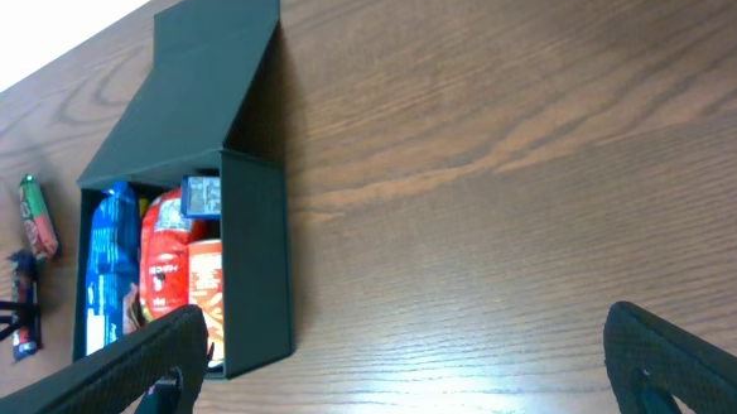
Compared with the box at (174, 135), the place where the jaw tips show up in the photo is lower.
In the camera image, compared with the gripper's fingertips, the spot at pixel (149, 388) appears lower.
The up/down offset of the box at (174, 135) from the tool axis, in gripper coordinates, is 4.5 cm down.
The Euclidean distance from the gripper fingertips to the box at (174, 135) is 36.5 cm.
